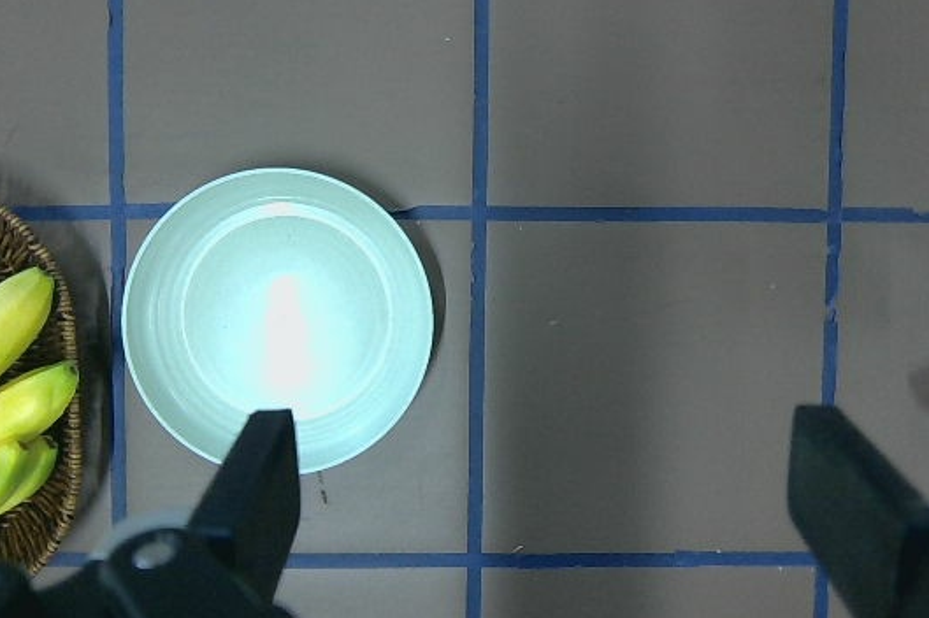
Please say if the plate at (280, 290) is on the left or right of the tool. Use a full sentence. The side of the gripper that the plate at (280, 290) is on is the left.
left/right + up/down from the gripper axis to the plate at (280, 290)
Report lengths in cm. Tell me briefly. Shift 15.2 centimetres to the left and 8.0 centimetres down.
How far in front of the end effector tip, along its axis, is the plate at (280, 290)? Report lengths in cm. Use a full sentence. The forward offset of the plate at (280, 290) from the gripper's fingertips along the gripper's axis is 36.4 centimetres.
